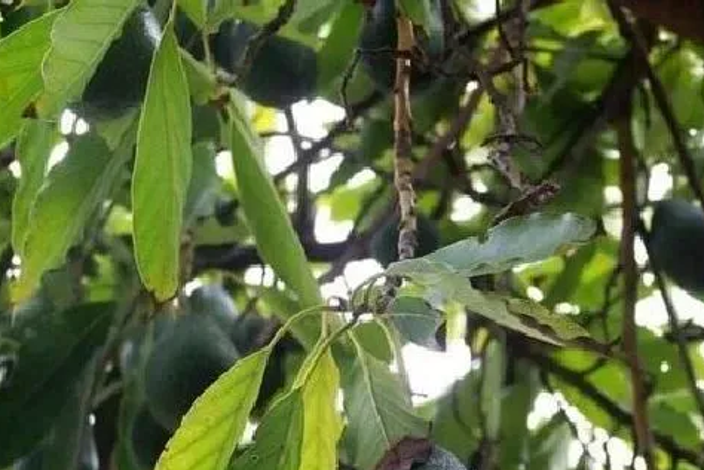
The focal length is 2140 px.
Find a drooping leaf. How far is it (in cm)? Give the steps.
Location: (162, 170)
Edges: (156, 298), (168, 30)
Apparent span = √((168 - 156)² + (298 - 30)²) = 268 px
Actual span ≈ 16.3 cm
Depth = focal length · actual span / apparent span = 2140 · 16.3 / 268 = 130.2 cm
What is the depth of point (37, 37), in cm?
131.5
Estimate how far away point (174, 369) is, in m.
1.679
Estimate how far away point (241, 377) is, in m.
1.324
